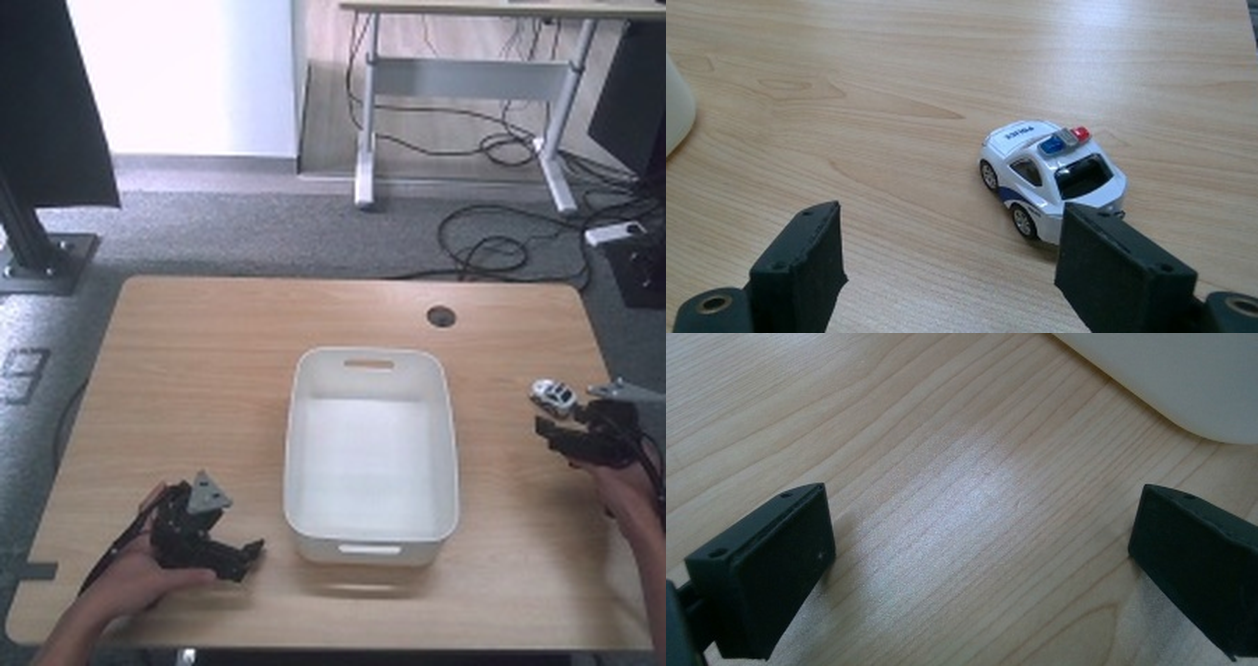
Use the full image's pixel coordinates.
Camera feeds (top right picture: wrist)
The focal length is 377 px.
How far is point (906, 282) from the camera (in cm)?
15.4
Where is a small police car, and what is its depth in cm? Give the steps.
Position in the image: (1051, 177)
Edge pixels: (1008, 209), (1096, 145)
Apparent size = sqrt((1096 - 1008)**2 + (209 - 145)**2) = 109 px
True size ~ 4.2 cm
Distance = focal length * true size / apparent size = 377 * 4.2 / 109 = 14.5 cm
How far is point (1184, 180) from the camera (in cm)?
17.2
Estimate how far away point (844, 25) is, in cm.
26.6
